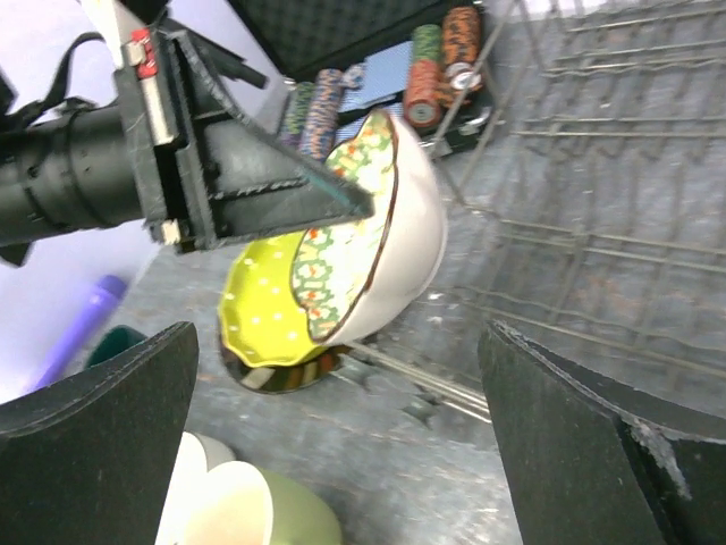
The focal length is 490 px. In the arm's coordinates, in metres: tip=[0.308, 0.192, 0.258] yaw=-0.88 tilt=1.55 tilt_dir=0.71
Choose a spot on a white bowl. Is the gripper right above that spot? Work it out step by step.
White bowl: pixel (393, 266)
Where the gripper would land: (545, 497)
Error right in the image: about 0.013 m, after correcting for the viewing angle (in raw pixels, the point is left of the landing spot)
Error up in the image: about 0.030 m
Image right, in the arm's axes = (cos(yaw), sin(yaw)) = (cos(-0.88), sin(-0.88)) = (0.637, -0.771)
Image up, in the arm's axes = (-sin(yaw), cos(yaw)) = (0.771, 0.637)
Move = error right * image right + error up * image up = 0.013 * (0.637, -0.771) + 0.030 * (0.771, 0.637) = (0.031, 0.009) m
Goal = tip + move = (0.308, 0.192) + (0.031, 0.009) = (0.339, 0.201) m
Distance to move = sqrt(0.031^2 + 0.009^2) = 0.032 m
Lined up (within 0.02 m)? 0.032 >= 0.02, so no
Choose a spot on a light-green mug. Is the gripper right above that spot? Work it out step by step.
Light-green mug: pixel (246, 499)
Where the gripper would land: (545, 497)
Error right in the image: about -0.192 m
Error up in the image: about 0.008 m
Image right, in the arm's axes = (cos(yaw), sin(yaw)) = (cos(-0.88), sin(-0.88)) = (0.637, -0.771)
Image up, in the arm's axes = (-sin(yaw), cos(yaw)) = (0.771, 0.637)
Move = error right * image right + error up * image up = -0.192 * (0.637, -0.771) + 0.008 * (0.771, 0.637) = (-0.116, 0.153) m
Goal = tip + move = (0.308, 0.192) + (-0.116, 0.153) = (0.192, 0.345) m
Distance to move = sqrt((-0.116)^2 + 0.153^2) = 0.192 m
Lined up (within 0.02 m)? 0.192 >= 0.02, so no
